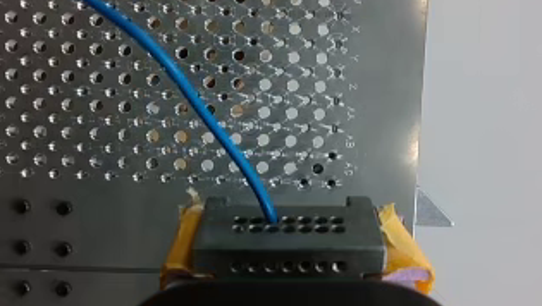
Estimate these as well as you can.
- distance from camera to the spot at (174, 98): 14.6 in
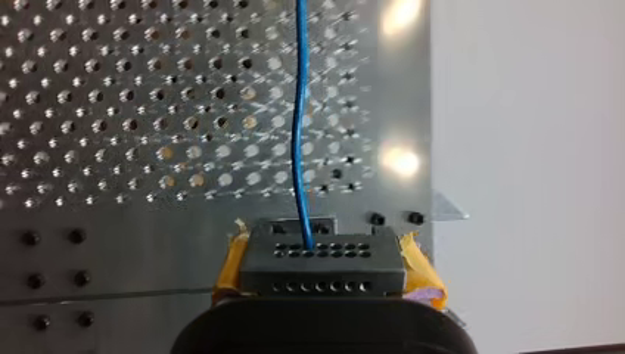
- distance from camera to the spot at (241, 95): 12.1 in
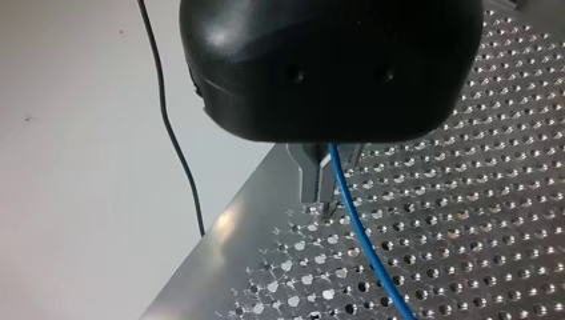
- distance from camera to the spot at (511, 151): 14.5 in
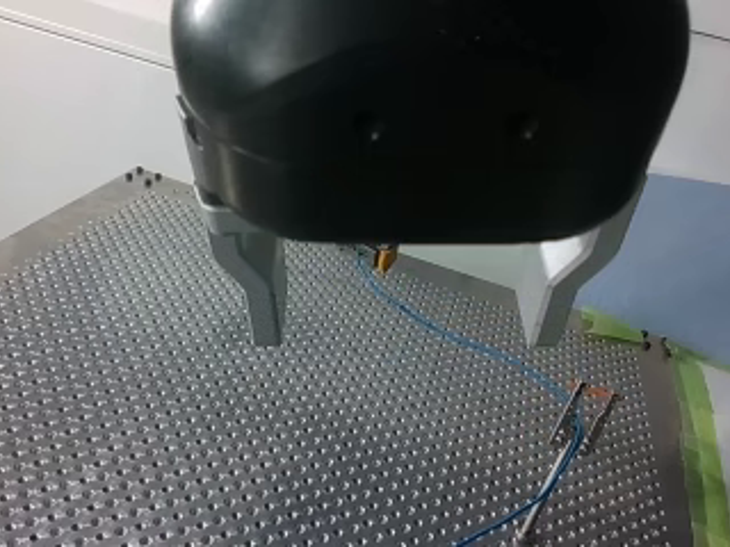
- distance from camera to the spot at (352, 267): 37.3 in
